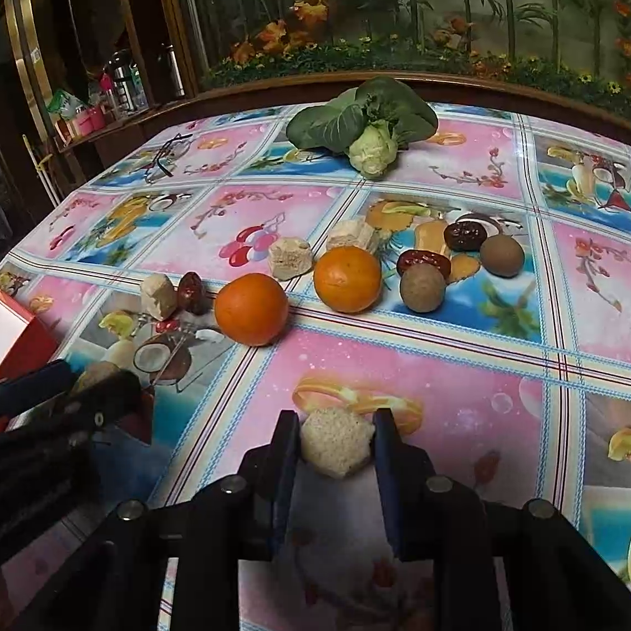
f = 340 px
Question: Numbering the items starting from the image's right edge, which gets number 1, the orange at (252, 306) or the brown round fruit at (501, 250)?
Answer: The brown round fruit

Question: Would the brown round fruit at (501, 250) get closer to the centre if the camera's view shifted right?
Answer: Yes

